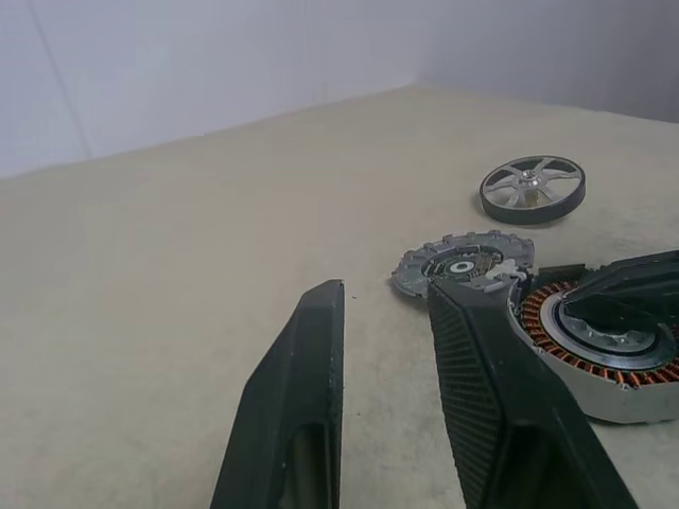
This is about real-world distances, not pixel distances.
Work out how far the spot at x=150, y=331 is from the spot at x=197, y=484.
Answer: 11 cm
How far is the spot at x=171, y=460 from where the picture was taken?
Answer: 17 cm
Range to the spot at x=197, y=484?
Answer: 16 cm
distance from camera to the spot at x=194, y=407?
Answer: 19 cm
Is the spot at x=146, y=467 further away from the camera than the spot at x=223, y=393? (yes/no)
Answer: no
